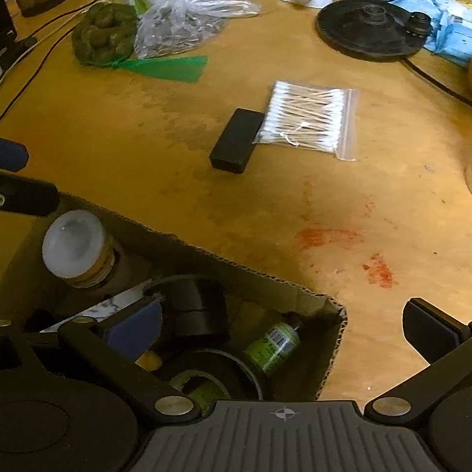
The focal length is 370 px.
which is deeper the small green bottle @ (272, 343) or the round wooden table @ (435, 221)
round wooden table

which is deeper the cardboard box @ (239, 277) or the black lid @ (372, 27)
black lid

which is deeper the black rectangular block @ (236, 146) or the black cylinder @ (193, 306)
black rectangular block

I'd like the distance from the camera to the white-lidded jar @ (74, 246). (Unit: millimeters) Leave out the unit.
227

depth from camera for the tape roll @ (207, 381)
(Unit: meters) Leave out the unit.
0.204

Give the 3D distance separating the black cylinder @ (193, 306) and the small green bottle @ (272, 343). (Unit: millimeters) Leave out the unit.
55

